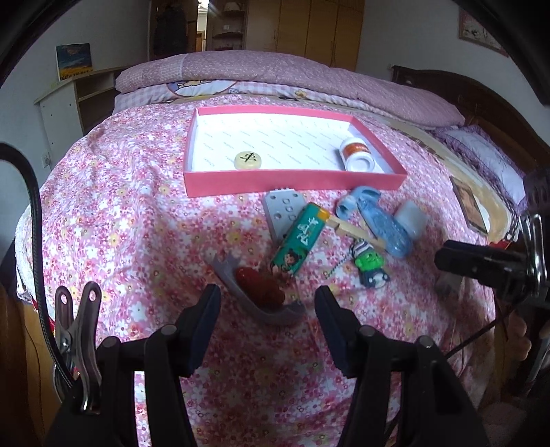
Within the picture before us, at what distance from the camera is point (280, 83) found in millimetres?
680

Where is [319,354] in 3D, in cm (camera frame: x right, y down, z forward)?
(3.8, 8.6, 13.1)

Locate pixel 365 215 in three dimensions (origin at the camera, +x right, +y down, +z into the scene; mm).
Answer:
(108, -21, 210)

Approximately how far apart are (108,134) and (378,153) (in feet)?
1.691

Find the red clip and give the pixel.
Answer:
(260, 283)

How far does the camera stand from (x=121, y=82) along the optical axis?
0.530 metres

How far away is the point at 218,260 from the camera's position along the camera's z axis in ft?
0.547

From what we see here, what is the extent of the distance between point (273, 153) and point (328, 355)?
9.31 inches

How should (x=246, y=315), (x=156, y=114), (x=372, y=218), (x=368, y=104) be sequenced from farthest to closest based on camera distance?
(x=368, y=104), (x=156, y=114), (x=372, y=218), (x=246, y=315)

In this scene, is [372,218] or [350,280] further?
[372,218]

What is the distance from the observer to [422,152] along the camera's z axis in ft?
1.352

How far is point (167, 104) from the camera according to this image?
43.0 cm

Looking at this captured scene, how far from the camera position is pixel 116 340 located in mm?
61

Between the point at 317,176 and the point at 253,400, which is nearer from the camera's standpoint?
the point at 253,400

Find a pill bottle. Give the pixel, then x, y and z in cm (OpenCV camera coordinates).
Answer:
(358, 157), at (11.3, -9.6, 23.0)

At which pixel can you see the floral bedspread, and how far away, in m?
[120, 213], 0.173 m

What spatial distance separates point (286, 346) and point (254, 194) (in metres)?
0.146

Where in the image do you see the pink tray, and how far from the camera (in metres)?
(292,181), 0.209 metres

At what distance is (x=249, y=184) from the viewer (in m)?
0.203

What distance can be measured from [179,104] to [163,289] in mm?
505

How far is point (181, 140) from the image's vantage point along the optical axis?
0.878 feet
